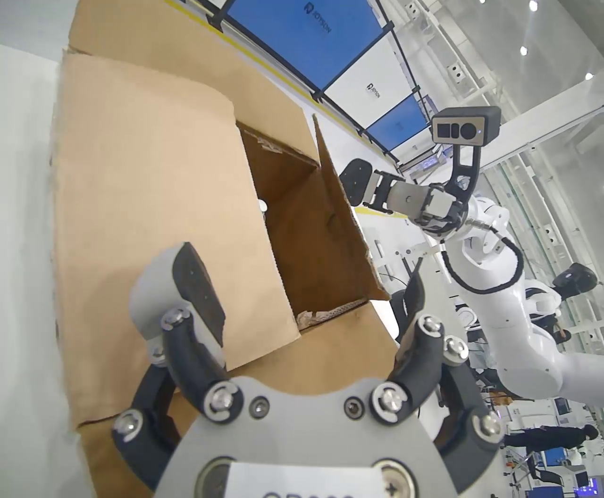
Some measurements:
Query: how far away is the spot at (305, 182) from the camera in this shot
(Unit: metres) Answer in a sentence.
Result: The scene depth at the spot at (305, 182) is 0.390 m.
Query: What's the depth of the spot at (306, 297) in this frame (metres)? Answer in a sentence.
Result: Judging by eye, the spot at (306, 297) is 0.386 m from the camera.
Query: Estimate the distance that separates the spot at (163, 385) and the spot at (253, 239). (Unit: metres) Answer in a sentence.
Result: The 3D distance between the spot at (163, 385) and the spot at (253, 239) comes to 0.133 m.
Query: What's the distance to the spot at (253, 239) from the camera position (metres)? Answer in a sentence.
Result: The spot at (253, 239) lies at roughly 0.197 m from the camera.
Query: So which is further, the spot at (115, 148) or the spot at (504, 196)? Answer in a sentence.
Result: Ranking the spot at (115, 148) and the spot at (504, 196) by depth, the farther comes out as the spot at (504, 196).
